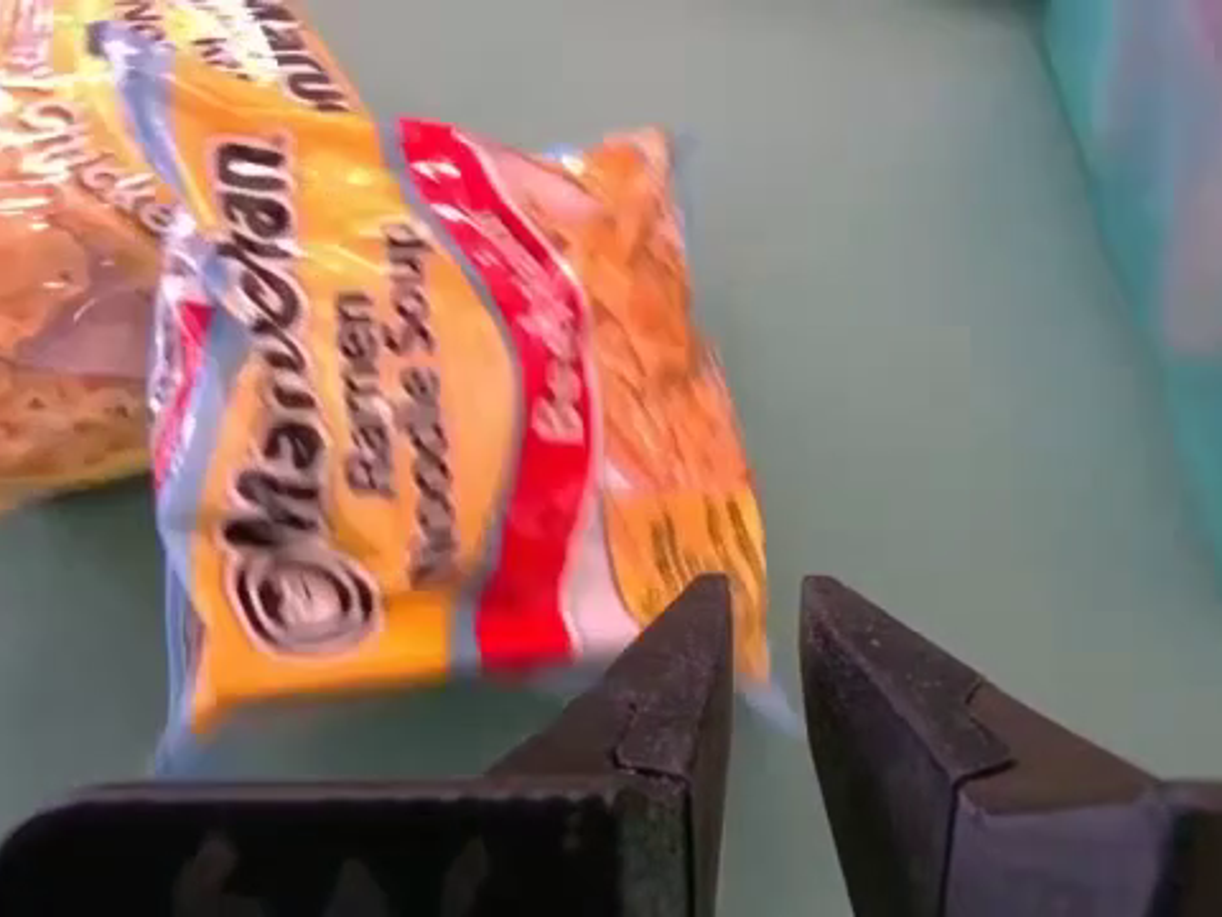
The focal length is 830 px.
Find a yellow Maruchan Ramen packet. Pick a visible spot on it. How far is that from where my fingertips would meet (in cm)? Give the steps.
Where the fingertips would meet: pixel (768, 611), depth ≈ 11.0 cm
Yellow Maruchan Ramen packet: pixel (456, 480), depth ≈ 14.0 cm
Ahead = object depth - fingertip depth = 14.0 - 11.0 = 3.0 cm
Right of the fingertips ≈ -5.0 cm
Down from the fingertips ≈ -1.7 cm
Total distance = sqrt(ahead^2 + right^2 + down^2) = sqrt(3.0^2 + (-5.0)^2 + (-1.7)^2) = 6.1 cm
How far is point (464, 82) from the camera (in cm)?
23.6
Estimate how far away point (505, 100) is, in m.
0.237
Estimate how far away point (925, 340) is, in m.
0.232
